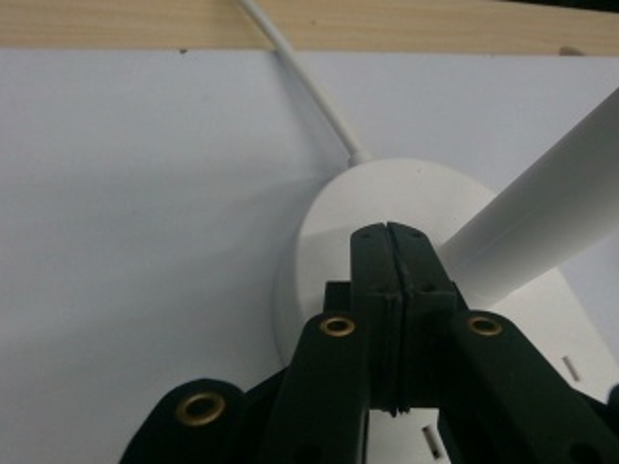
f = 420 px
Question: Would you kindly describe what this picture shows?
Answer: A black gripper is held above a white object with a rounded base, an angled post and a cord, resting on a pale surface with a light wood strip behind it.

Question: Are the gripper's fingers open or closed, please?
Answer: Closed together

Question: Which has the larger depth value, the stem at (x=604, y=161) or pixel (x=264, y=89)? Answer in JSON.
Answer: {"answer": "pixel (x=264, y=89)"}

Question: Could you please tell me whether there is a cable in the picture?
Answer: Yes, there is a white cable in the picture.

